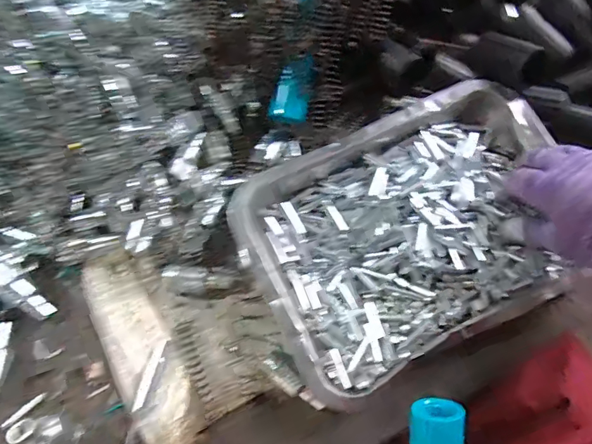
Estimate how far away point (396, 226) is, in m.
0.329
